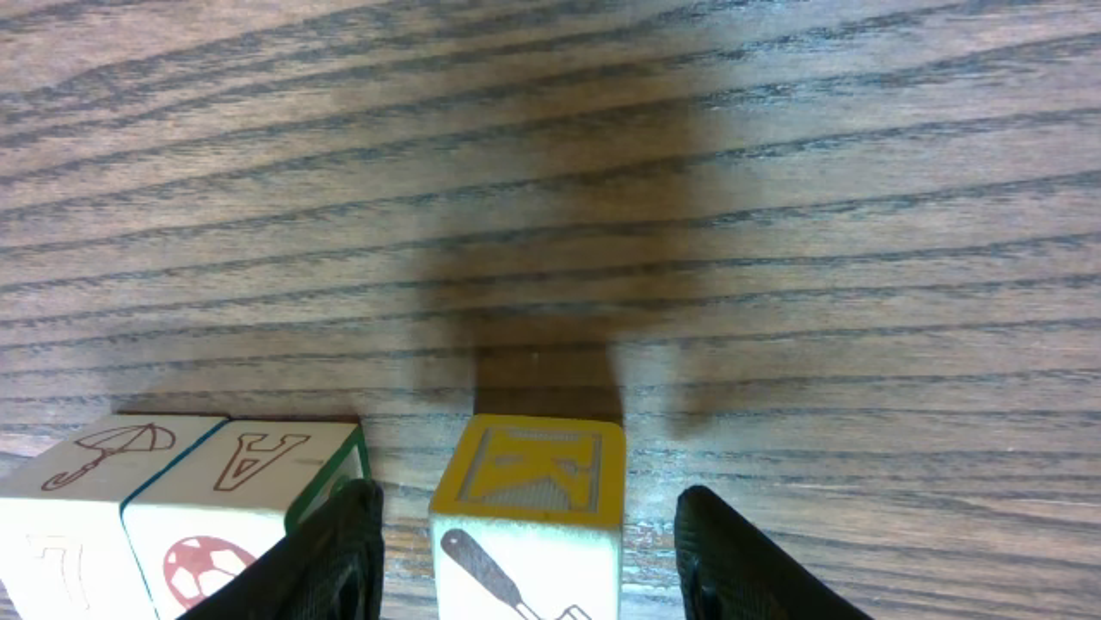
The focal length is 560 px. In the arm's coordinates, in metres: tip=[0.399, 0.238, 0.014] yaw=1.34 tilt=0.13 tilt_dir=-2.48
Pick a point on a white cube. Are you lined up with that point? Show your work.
White cube: at (71, 574)
Going straight down, the gripper lands at: (544, 512)
Gap right in the picture ~ -0.086 m
Gap up in the picture ~ -0.015 m
Picture right, in the arm's axes = (cos(yaw), sin(yaw)) = (cos(1.34), sin(1.34)) = (0.229, 0.973)
Picture up, in the arm's axes = (-sin(yaw), cos(yaw)) = (-0.973, 0.229)
Move = gap right * picture right + gap up * picture up = -0.086 * (0.229, 0.973) + (-0.015) * (-0.973, 0.229) = (-0.005, -0.087) m
Target = tip + move = (0.399, 0.238) + (-0.005, -0.087) = (0.394, 0.151) m
Distance to move = sqrt((-0.005)**2 + (-0.087)**2) = 0.087 m
Lined up (within 0.02 m)? 0.087 >= 0.02, so no
